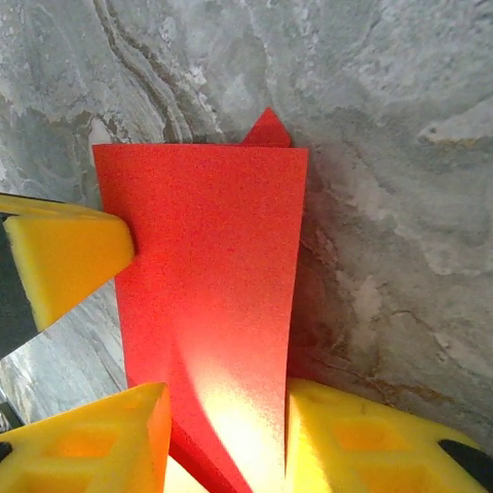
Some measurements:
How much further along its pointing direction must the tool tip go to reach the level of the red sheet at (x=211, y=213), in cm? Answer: Around 2.5 cm.
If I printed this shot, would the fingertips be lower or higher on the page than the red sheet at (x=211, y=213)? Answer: Lower.
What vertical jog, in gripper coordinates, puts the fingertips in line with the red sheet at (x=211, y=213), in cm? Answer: Up: 3.7 cm.
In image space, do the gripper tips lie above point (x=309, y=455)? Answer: Yes.
